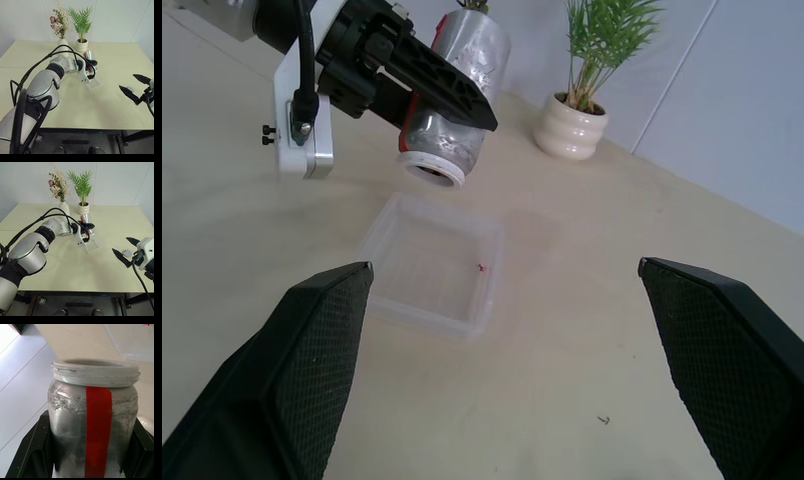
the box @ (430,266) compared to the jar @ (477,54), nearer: The jar
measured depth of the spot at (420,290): 32.0 centimetres
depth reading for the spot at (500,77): 27.1 centimetres
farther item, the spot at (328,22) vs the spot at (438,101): The spot at (438,101)
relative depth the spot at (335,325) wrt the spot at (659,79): -56.9 centimetres
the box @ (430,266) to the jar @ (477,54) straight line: 17.5 centimetres
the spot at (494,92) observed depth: 26.5 centimetres
